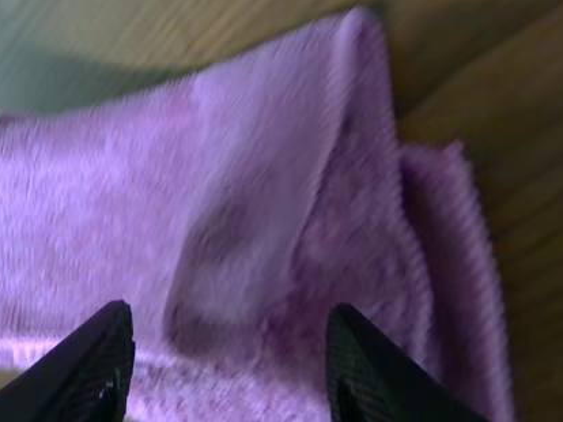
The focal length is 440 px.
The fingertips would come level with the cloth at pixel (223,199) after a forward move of 5 centimetres.
